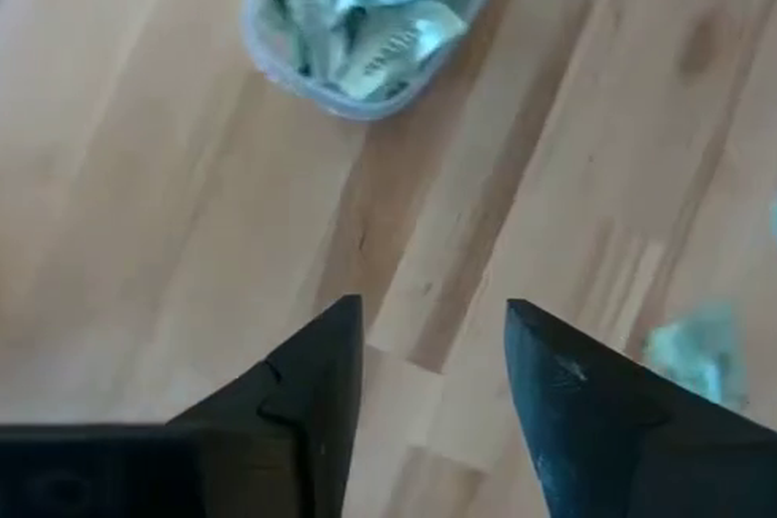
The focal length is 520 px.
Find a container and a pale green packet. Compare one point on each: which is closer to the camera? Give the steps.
Container: at (336, 104), depth ≈ 25.0 cm
Pale green packet: at (693, 350), depth ≈ 27.9 cm
Depths: 25.0 < 27.9
Answer: container
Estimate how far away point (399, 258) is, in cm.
27.8
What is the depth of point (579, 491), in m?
0.074
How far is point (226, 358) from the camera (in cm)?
27.6
